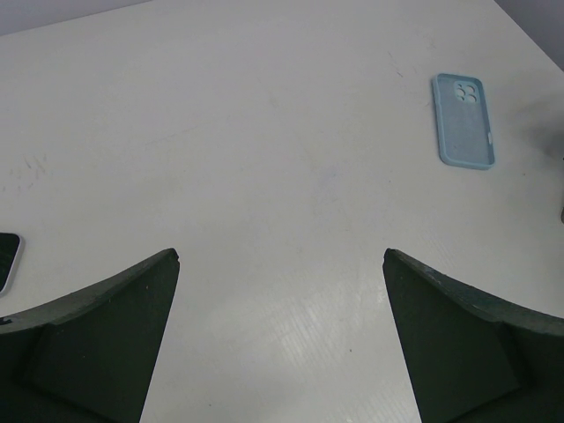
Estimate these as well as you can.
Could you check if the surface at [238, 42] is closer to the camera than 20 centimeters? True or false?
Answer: False.
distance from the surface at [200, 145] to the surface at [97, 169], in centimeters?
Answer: About 13.2 centimeters.
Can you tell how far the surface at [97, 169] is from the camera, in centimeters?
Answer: It's about 43.4 centimeters away.
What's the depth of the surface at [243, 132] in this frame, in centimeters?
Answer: Looks like 47.8 centimeters.
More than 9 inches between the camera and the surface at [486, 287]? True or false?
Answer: True.
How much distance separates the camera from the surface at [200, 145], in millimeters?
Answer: It's about 463 millimeters away.
